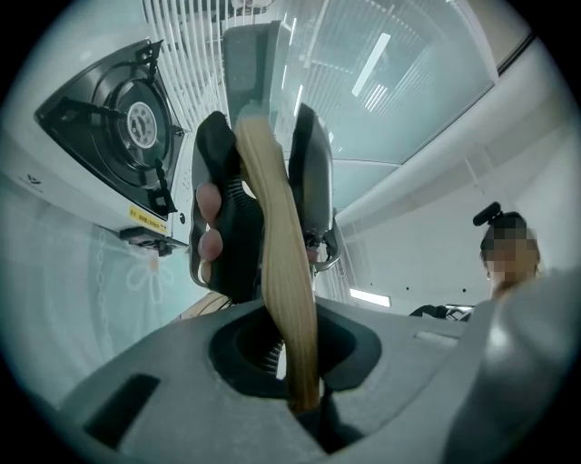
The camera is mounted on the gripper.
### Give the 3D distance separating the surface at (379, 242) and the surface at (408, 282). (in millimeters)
966 millimeters

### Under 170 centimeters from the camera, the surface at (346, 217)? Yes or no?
No

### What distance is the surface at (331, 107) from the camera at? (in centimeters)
48.5 centimeters

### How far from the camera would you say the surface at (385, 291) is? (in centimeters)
242.2 centimeters

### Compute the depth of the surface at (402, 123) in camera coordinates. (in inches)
22.1 inches

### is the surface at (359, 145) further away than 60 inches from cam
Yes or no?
No

